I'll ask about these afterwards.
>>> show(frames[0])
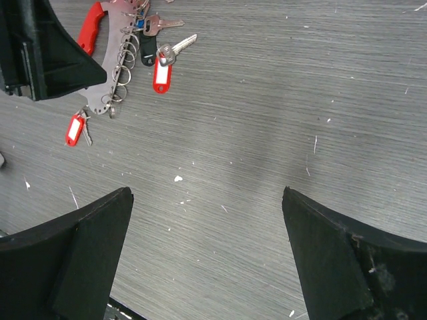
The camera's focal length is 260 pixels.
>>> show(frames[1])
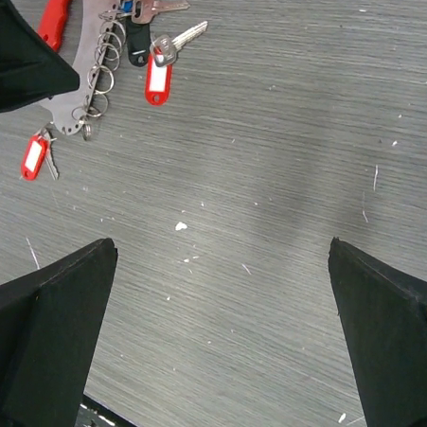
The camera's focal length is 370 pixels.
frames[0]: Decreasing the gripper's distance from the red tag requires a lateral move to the left.
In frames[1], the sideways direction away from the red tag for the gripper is right.
